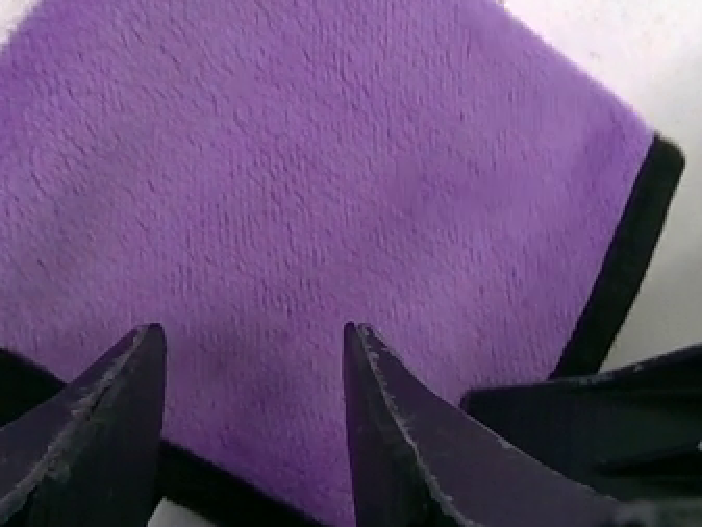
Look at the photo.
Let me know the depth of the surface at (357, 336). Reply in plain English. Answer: Around 13.6 cm.
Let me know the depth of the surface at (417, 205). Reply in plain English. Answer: Around 18.5 cm.
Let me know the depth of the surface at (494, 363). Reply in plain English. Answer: Around 19.1 cm.
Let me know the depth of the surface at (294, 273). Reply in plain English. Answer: Around 17.5 cm.
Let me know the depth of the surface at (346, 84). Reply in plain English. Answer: Around 17.9 cm.
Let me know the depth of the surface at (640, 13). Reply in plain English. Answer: Around 23.1 cm.
